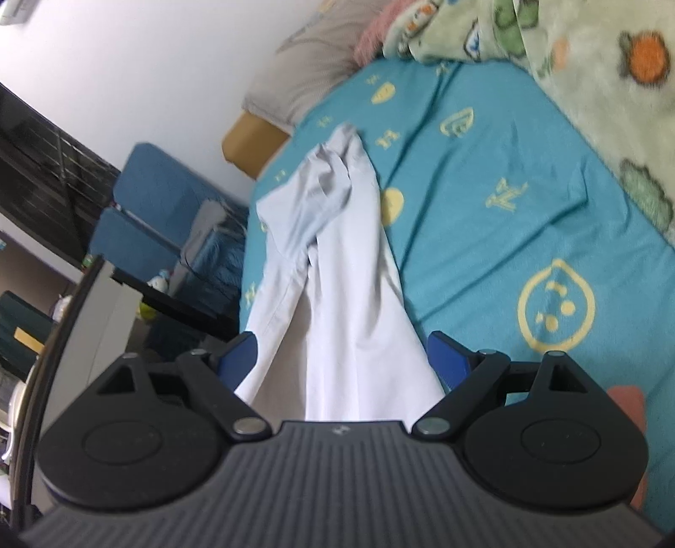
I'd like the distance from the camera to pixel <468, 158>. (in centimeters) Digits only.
36.9

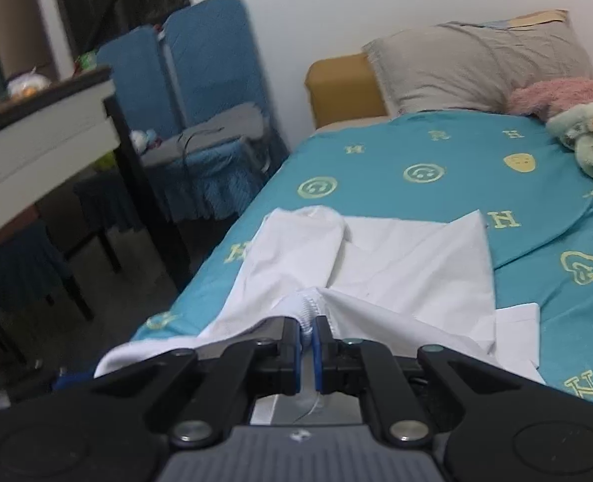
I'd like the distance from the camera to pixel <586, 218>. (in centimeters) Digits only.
46.9

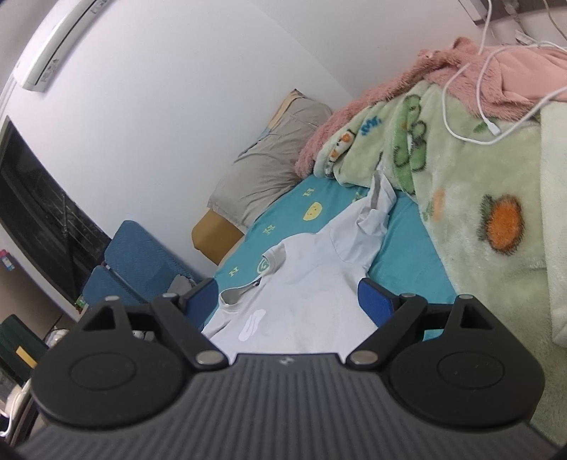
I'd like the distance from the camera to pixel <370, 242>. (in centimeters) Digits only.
46.9

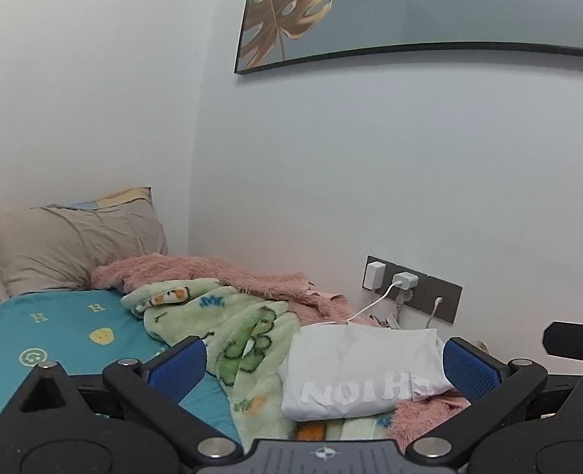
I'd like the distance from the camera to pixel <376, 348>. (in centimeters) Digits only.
55.0

